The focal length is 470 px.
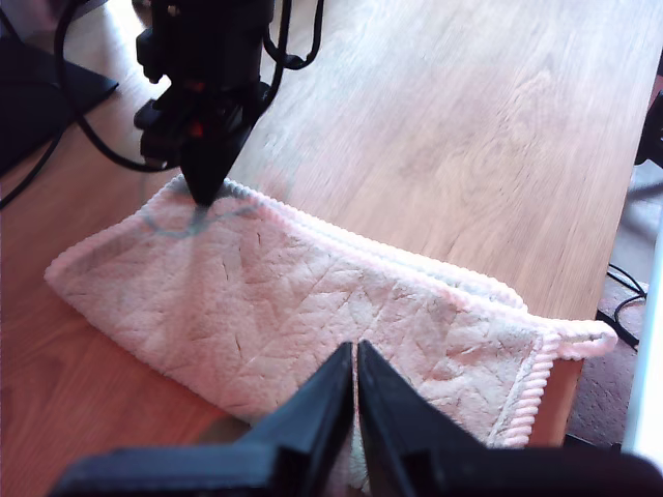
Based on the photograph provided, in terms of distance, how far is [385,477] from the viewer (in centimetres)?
8.9

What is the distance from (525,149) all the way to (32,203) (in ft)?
1.26

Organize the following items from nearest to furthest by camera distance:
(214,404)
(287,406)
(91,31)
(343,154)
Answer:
(287,406)
(214,404)
(343,154)
(91,31)

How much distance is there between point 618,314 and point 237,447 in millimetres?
1306

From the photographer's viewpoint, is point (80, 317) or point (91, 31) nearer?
point (80, 317)

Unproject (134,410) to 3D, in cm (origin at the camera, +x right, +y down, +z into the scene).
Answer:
(-11.4, 8.7, 26.3)

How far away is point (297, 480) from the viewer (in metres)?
0.07

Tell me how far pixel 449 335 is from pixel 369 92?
248mm

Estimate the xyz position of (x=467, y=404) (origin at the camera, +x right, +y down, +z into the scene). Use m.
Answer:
(0.066, 0.077, 0.241)

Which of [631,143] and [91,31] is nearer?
[631,143]

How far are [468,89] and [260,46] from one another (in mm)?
222

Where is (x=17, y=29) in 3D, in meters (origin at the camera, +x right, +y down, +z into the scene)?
(-0.338, -0.236, 0.489)

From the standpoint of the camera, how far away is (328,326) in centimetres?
27.4

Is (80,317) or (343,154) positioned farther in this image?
(343,154)

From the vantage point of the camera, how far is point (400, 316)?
275 mm

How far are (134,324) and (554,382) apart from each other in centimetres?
24.3

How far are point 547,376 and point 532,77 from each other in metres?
0.29

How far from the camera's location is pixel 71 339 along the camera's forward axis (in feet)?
0.95

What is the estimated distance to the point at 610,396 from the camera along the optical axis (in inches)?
39.77

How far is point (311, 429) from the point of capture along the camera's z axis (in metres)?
0.09

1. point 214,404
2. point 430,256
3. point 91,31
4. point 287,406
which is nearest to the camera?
point 287,406

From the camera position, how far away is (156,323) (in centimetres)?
28.0

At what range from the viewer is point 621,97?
0.39 m
